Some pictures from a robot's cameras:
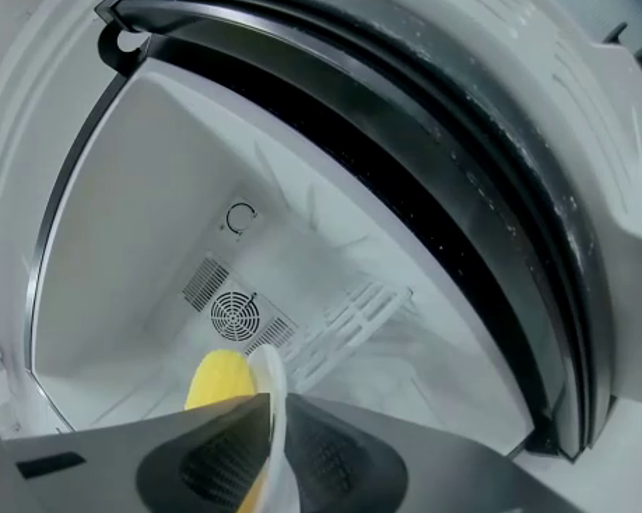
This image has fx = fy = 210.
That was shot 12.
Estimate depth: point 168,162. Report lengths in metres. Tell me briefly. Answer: That's 0.171 meters.
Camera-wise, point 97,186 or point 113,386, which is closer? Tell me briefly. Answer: That would be point 97,186.
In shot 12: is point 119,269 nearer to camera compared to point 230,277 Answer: yes
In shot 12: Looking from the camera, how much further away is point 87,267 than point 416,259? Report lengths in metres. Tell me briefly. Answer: About 0.023 meters further away.
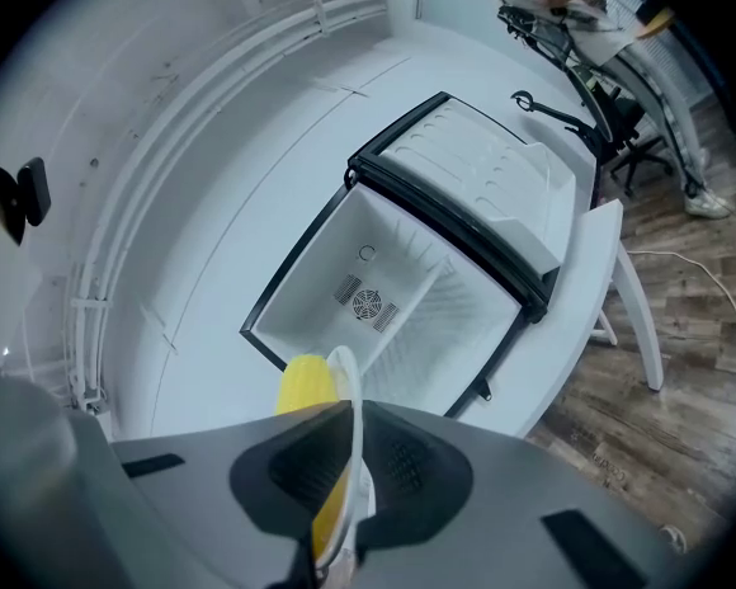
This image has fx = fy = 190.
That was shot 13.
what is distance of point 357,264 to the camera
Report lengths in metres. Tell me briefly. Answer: About 0.603 meters from the camera.
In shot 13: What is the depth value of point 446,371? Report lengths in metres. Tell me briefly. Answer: I'd say 0.467 meters.
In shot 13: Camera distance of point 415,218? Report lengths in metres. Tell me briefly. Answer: It's about 0.426 meters away.
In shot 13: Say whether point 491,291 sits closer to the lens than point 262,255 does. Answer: yes
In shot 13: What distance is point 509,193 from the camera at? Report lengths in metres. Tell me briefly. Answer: I'd estimate 0.359 meters.
